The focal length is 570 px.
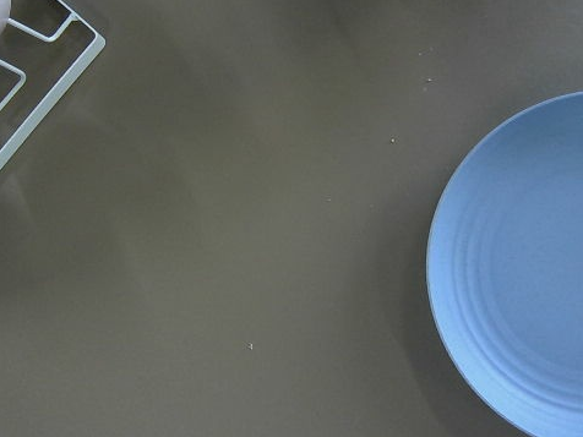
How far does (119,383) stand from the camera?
0.403 m

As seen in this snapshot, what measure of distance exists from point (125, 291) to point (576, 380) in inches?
12.13

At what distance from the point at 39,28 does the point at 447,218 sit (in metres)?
0.326

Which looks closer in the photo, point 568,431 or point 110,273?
point 568,431

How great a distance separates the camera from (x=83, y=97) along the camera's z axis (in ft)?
1.370

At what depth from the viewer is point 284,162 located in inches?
15.76

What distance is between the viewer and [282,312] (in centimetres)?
39.5

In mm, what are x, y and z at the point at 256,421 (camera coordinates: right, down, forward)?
(-24, 139, 392)

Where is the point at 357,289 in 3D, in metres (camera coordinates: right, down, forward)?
(0.045, 0.049, 0.391)

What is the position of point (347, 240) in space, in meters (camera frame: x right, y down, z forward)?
(0.038, 0.015, 0.393)

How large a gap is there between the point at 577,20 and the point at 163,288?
34.1 cm

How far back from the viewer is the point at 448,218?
0.371 meters

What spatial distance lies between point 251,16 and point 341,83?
3.23 inches

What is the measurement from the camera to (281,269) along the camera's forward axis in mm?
396

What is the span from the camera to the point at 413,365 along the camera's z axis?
0.384 meters

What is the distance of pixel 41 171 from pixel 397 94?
0.865 ft

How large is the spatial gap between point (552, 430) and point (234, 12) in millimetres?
351

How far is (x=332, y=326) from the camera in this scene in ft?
1.283

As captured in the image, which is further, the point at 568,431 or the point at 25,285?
the point at 25,285

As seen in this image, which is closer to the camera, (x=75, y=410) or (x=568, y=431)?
(x=568, y=431)

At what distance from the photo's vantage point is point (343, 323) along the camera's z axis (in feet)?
1.281
